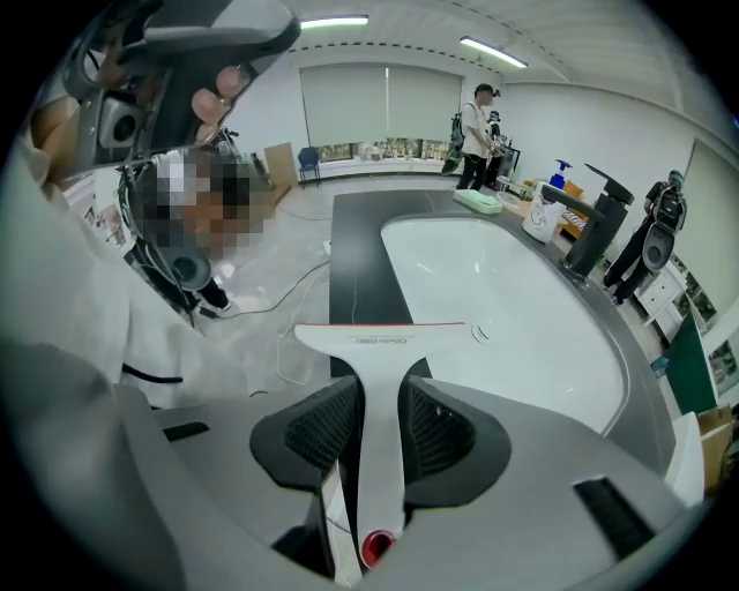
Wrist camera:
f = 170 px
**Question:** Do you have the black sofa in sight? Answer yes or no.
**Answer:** no

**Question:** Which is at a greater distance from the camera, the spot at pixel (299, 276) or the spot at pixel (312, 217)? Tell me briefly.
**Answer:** The spot at pixel (312, 217), it's more distant.

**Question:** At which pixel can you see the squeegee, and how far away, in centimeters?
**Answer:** (380, 375), 11 centimeters

